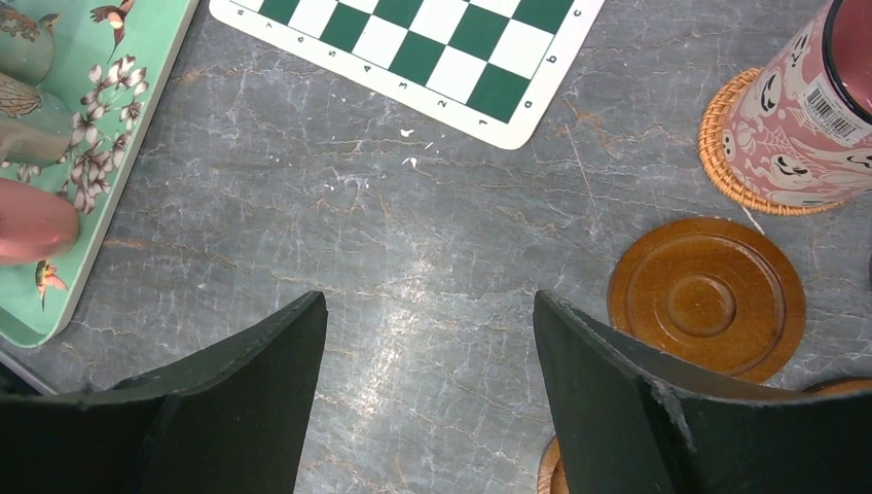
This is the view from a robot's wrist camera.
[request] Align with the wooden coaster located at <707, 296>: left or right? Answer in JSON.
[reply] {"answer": "right"}
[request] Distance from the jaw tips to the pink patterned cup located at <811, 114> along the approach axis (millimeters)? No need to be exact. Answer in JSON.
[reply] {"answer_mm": 78}
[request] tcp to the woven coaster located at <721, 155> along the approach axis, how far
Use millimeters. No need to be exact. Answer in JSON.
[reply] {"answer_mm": 144}
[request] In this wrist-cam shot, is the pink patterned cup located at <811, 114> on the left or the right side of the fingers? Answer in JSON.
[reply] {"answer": "right"}
